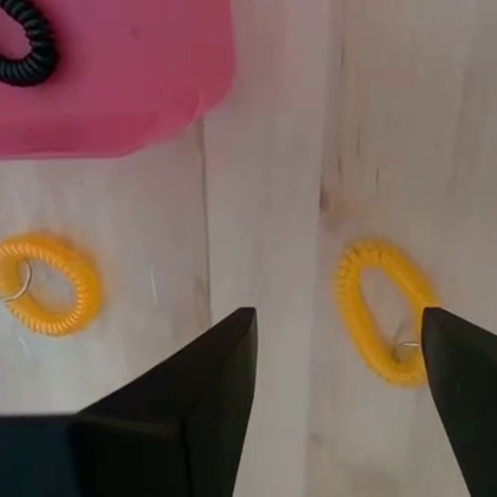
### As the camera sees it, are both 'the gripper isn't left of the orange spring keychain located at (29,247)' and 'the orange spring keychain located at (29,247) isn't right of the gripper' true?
yes

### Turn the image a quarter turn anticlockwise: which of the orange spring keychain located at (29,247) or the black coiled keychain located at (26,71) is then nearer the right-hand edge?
the orange spring keychain

